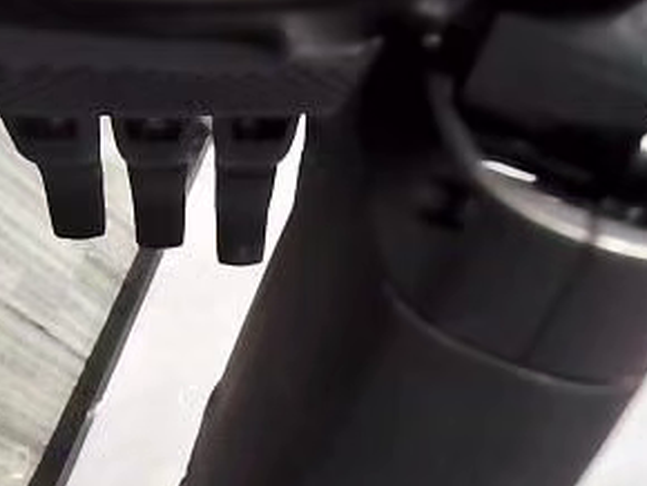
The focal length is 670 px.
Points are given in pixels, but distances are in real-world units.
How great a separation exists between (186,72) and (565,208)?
0.123ft

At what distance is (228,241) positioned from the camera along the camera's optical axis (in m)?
0.152

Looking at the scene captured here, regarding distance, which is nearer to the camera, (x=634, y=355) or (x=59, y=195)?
(x=634, y=355)

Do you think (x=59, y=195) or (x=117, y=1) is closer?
(x=117, y=1)

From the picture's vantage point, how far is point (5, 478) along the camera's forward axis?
25.96 inches

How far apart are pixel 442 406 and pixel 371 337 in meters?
0.010

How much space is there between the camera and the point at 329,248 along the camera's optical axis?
7.5 cm

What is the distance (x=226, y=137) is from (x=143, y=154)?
0.022 metres

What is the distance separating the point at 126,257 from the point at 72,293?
0.113m

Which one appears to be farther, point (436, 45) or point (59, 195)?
point (59, 195)

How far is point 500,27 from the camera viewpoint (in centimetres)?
5.9

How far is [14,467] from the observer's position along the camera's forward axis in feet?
2.207

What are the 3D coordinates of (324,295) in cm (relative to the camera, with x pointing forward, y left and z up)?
(7.6, 0.0, -0.6)

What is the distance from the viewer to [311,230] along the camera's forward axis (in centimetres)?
7.7

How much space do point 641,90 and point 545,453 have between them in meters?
0.037

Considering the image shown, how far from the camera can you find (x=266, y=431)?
8.3cm

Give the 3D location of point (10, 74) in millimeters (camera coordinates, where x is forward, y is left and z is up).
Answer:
(66, 32, 17)

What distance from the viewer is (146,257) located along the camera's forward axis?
91.0 cm

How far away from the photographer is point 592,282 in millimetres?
66

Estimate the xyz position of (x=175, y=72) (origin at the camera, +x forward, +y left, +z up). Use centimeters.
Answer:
(6.7, 1.5, 1.7)
